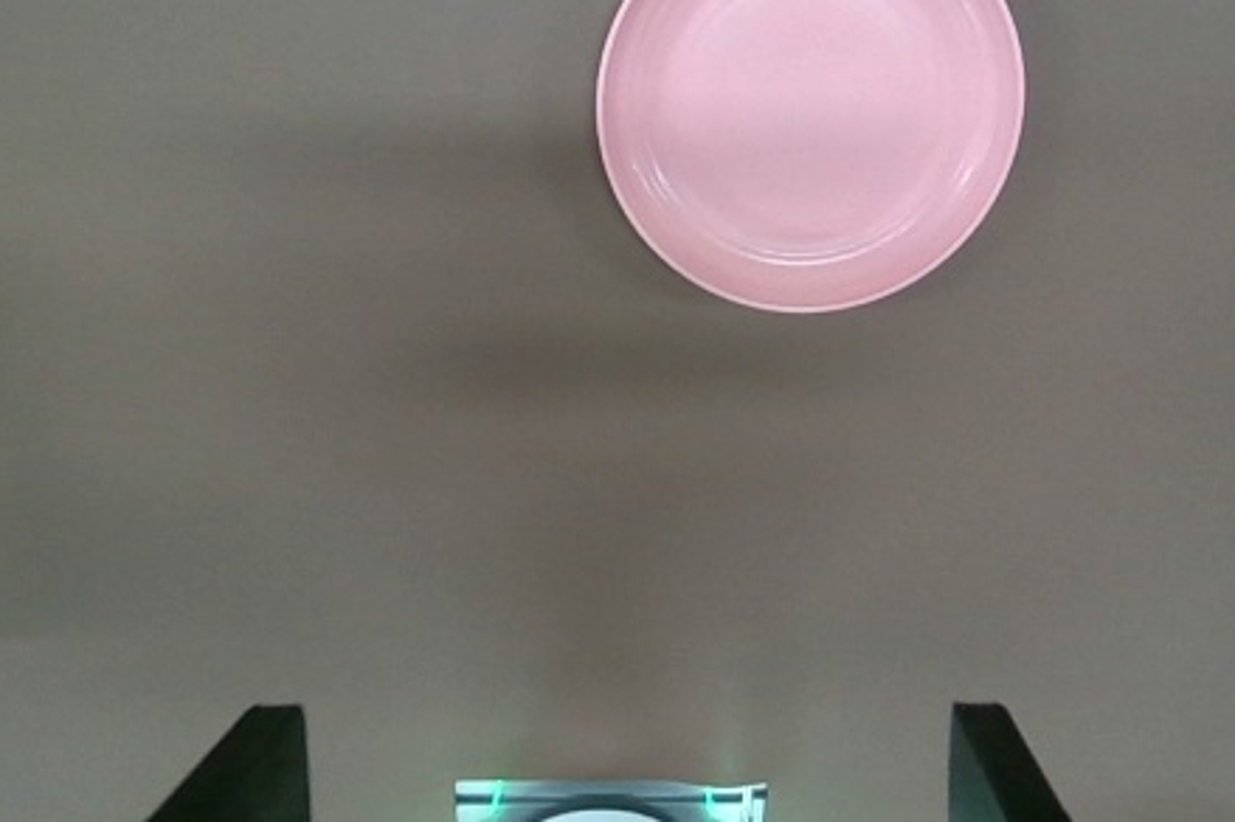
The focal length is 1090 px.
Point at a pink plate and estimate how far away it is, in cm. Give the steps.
Position in the image: (814, 63)
Edge pixels: (597, 98), (1022, 98)
Size in the image = 1022 − 597 = 425 px
Actual size ≈ 19.8 cm
Distance = focal length × actual size ÷ size in the image = 1090 × 19.8 ÷ 425 = 50.8 cm
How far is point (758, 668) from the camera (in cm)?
64.9
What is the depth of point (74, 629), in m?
0.615
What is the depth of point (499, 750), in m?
0.662
